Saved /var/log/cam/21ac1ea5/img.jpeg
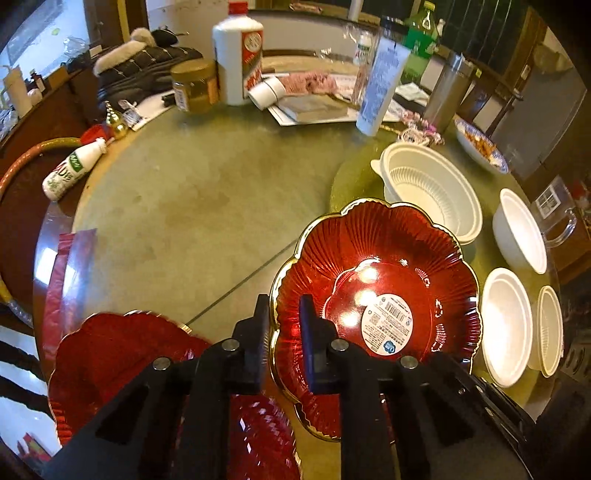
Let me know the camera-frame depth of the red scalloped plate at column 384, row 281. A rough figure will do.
About 156 millimeters
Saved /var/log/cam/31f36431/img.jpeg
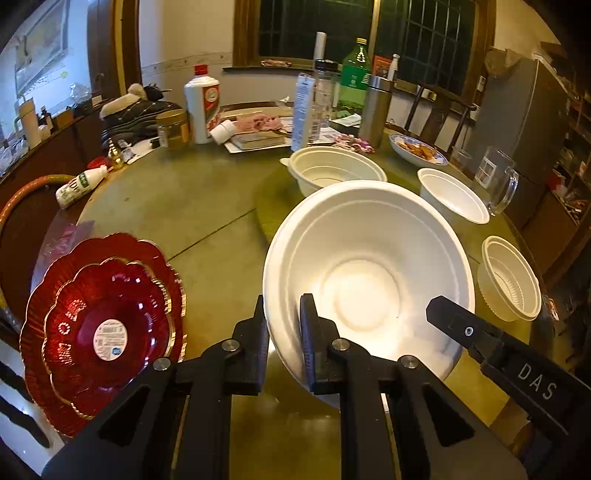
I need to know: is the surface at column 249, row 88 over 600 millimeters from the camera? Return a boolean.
True
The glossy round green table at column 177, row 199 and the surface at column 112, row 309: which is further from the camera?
The glossy round green table at column 177, row 199
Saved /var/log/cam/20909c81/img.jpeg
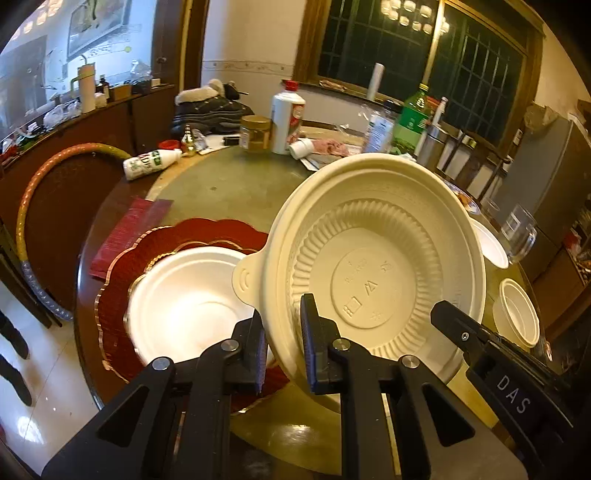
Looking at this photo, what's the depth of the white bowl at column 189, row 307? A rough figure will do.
About 203 millimeters
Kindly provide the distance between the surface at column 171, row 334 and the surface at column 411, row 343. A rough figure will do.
About 194 millimeters
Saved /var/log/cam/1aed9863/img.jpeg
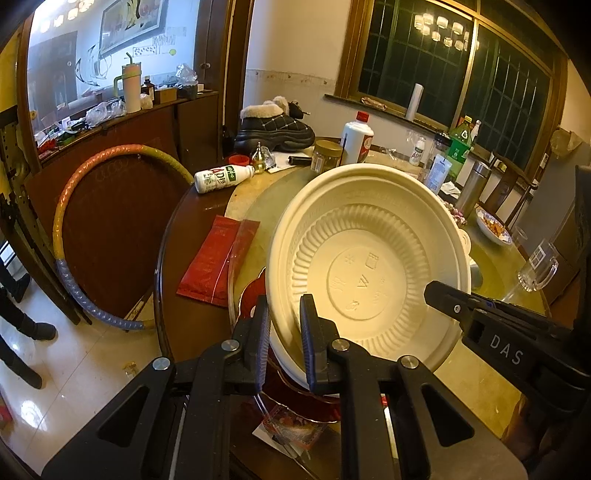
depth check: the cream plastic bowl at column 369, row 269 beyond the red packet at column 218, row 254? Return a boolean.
False
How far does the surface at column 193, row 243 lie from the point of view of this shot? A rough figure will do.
About 382 millimeters
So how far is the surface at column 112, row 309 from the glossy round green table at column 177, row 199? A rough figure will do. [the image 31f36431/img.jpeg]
About 225 millimeters
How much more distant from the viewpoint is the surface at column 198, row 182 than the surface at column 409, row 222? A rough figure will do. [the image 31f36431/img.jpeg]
About 247 millimeters
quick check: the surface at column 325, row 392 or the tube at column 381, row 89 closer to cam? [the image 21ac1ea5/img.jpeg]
The surface at column 325, row 392
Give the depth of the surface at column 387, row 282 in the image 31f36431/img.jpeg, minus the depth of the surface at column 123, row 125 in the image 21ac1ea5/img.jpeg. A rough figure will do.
-159 millimeters
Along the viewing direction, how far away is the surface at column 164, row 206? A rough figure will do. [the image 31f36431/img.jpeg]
About 338 millimeters
